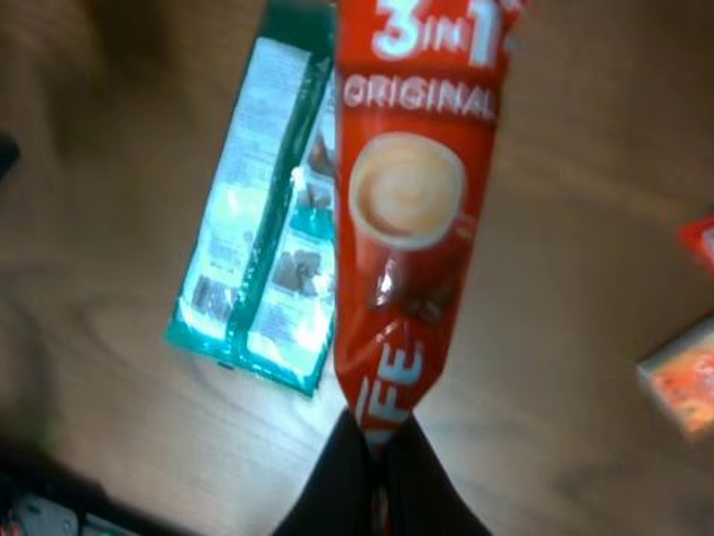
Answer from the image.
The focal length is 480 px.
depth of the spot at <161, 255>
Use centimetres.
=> Looks like 42 cm.
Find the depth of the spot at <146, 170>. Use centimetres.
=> 42 cm from the camera.
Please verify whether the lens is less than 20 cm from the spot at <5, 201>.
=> Nope
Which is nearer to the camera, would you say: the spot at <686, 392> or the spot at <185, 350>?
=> The spot at <686, 392>, by the look of it.
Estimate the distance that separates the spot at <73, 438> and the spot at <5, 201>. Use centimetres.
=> About 23 cm apart.
